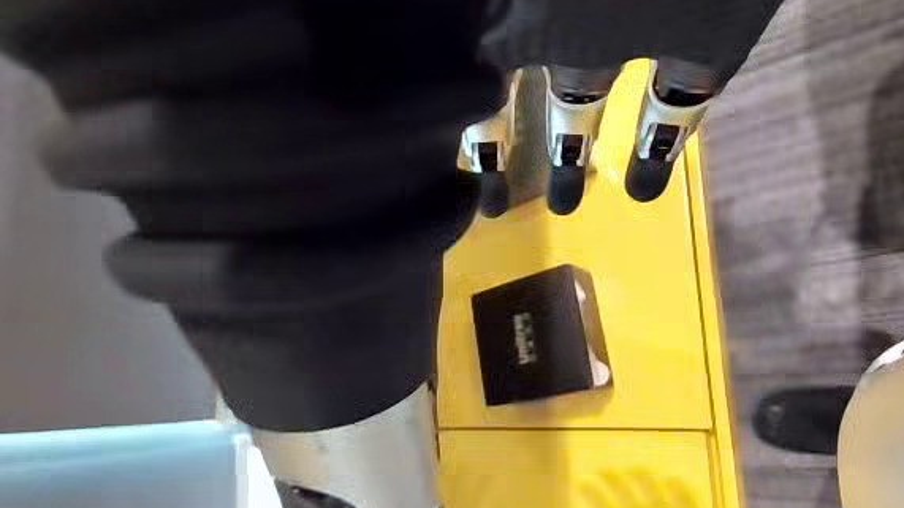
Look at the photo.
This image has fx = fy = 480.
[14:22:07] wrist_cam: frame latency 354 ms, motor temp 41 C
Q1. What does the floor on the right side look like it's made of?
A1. Grey wood-look planks or carpet

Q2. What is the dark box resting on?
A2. A bright yellow surface

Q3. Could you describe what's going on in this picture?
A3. A robot hand with pale finger segments and black tips reaches in from the top, with a large dark ribbed sleeve or arm blurred on the left. Below the fingers, a black box with small pale lettering sits on a yellow surface. A greyish floor is visible to the right, and a pale blue object shows at the lower left.

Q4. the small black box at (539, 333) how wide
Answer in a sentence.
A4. Width-wise, the small black box at (539, 333) comes in at 11.2 centimetres.

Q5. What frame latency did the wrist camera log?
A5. The wrist camera logged a frame latency of 354 ms.

